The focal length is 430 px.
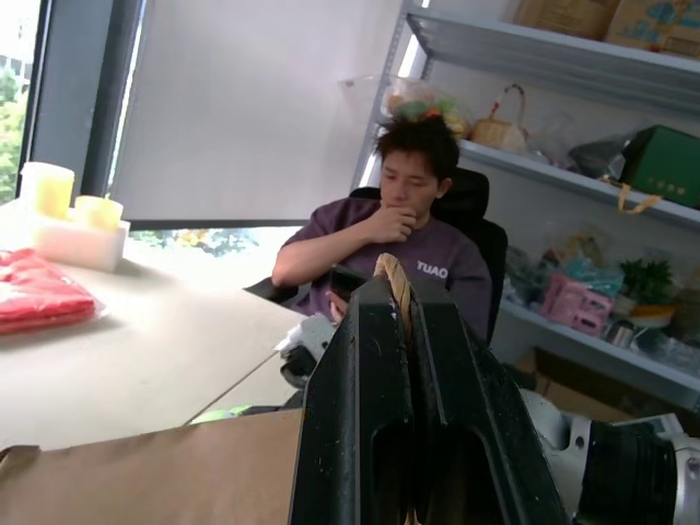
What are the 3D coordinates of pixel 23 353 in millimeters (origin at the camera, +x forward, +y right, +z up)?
(385, -296, -83)

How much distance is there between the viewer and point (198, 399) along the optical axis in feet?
1.348

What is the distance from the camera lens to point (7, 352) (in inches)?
14.94

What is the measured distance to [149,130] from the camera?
3.181 ft

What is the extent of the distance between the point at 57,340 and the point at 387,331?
18.18 inches

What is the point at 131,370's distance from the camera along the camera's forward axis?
41.8cm

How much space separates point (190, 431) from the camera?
0.661 ft

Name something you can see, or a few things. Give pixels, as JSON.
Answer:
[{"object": "thin tan cord handle", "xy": [398, 278]}]

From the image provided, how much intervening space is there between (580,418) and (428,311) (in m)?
0.245

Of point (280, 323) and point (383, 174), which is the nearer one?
point (280, 323)

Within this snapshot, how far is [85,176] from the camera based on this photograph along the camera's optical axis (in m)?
0.908

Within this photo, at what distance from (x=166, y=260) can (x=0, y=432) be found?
0.447 m

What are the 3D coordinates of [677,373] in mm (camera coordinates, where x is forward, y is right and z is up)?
(1297, 1003, -339)

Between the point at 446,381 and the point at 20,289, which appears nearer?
the point at 446,381

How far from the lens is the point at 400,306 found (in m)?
0.078

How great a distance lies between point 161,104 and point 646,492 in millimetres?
1064

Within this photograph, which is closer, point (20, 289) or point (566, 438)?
point (566, 438)

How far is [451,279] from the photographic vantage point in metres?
1.053
